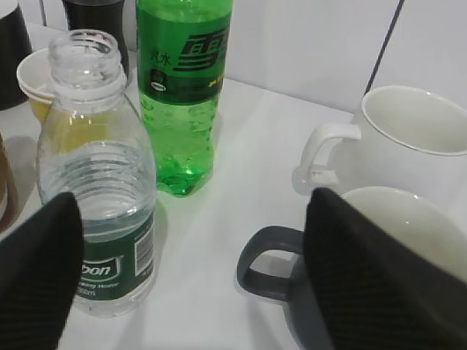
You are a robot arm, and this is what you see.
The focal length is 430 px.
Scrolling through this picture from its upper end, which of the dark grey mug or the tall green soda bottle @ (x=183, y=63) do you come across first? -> the tall green soda bottle
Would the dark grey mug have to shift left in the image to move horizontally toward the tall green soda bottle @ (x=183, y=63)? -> yes
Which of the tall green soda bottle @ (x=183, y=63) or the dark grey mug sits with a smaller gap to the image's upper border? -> the tall green soda bottle
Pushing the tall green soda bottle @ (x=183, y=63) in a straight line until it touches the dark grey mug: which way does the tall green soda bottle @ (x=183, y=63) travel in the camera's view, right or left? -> right
